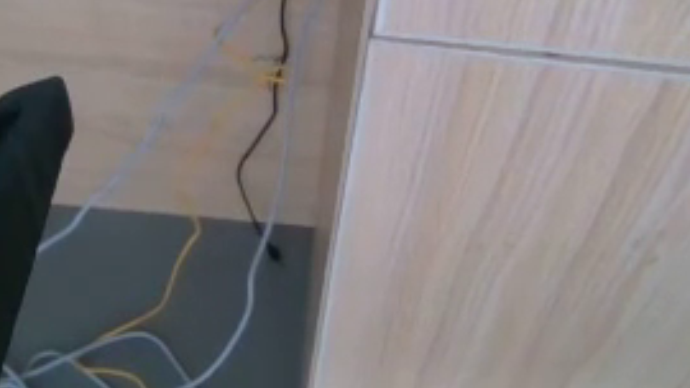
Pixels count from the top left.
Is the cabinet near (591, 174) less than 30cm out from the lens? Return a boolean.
false
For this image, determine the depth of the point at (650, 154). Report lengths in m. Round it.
0.50m from the camera.
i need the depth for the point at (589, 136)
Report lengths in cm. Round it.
Somewhere near 49cm.
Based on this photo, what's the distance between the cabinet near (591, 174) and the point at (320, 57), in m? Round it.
About 0.65m, straight-line.
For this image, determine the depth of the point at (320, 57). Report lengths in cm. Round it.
It's 112cm away.
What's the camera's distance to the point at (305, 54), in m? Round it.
Somewhere near 1.12m.
